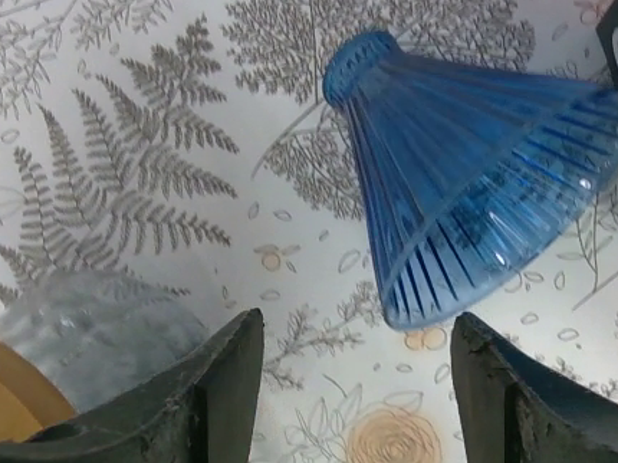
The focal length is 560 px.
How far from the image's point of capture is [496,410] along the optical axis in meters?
0.098

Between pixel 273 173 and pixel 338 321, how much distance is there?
6.5 centimetres

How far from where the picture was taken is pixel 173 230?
0.795ft

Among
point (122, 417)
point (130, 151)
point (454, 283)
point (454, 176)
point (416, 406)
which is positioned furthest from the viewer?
point (130, 151)

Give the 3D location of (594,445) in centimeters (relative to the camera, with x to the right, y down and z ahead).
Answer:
(3.3, 2.5, 6.1)

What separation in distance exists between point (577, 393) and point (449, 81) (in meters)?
0.095

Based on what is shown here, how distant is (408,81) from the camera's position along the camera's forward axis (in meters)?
0.165

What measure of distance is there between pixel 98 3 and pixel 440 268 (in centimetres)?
17.5

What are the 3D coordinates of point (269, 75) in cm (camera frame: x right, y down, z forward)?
(-1.5, -6.1, 22.5)

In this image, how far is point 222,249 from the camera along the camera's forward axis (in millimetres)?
237

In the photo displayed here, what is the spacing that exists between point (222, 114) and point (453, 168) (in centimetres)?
12.5

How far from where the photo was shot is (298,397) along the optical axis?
233mm

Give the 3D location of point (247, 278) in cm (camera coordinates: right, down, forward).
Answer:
(-2.5, 1.9, 23.5)

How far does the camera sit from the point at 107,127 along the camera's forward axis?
9.72 inches

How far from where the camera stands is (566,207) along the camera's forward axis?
196 millimetres

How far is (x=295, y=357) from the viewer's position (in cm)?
23.2

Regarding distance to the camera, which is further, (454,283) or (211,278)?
(211,278)

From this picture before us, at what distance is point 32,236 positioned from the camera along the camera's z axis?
262mm

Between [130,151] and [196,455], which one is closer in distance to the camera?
[196,455]

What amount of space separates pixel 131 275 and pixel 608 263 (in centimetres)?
19.3

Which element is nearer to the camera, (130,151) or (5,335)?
(5,335)

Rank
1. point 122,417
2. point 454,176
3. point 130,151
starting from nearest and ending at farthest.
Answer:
point 122,417 < point 454,176 < point 130,151

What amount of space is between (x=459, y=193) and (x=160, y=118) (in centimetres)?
15.1
